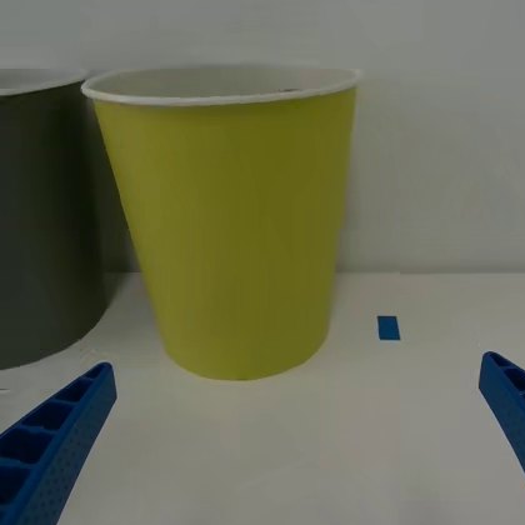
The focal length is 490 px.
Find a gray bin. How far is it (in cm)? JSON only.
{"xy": [50, 269], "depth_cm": 40.4}
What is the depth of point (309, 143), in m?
0.319
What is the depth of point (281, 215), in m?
0.337
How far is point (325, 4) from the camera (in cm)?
43.6
